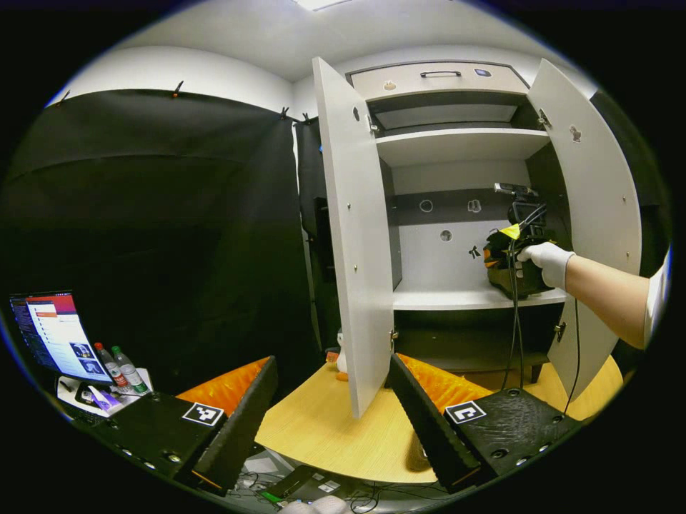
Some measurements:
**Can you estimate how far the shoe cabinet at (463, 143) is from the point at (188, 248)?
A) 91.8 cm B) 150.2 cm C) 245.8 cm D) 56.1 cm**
A

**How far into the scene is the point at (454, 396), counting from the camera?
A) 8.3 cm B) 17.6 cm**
A

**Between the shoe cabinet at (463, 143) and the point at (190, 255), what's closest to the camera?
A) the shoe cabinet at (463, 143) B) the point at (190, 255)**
A

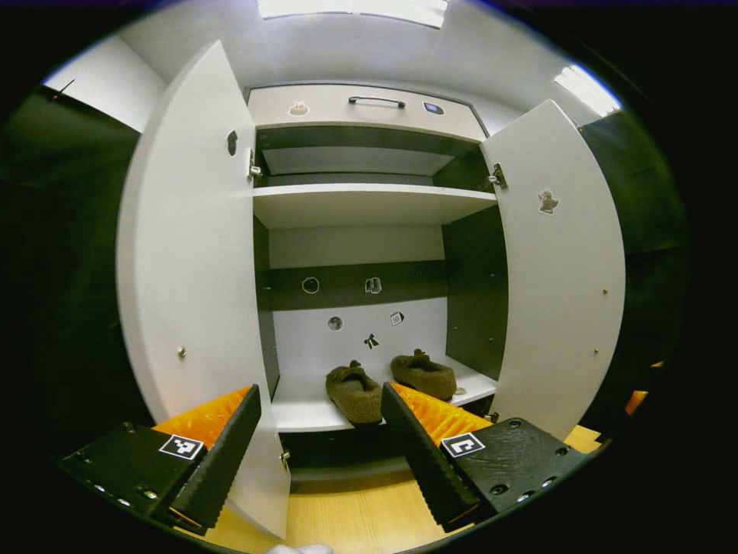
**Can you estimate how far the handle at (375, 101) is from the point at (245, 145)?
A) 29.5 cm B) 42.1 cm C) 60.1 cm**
A

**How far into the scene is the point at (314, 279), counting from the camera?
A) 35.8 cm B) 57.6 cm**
B

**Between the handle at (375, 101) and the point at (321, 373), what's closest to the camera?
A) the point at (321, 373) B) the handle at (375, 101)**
B

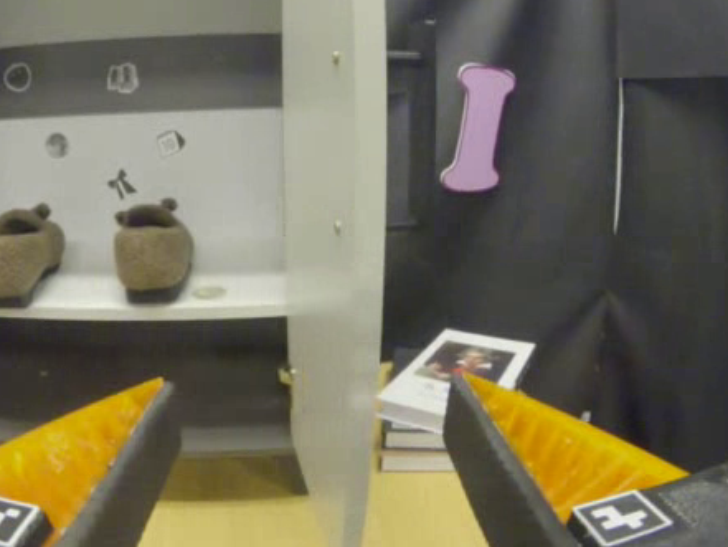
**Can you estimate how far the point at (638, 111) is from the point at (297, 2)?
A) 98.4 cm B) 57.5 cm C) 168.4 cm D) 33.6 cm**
A

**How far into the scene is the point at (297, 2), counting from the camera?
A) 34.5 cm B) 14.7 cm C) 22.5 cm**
A

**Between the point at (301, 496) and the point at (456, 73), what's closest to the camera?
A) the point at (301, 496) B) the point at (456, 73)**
A

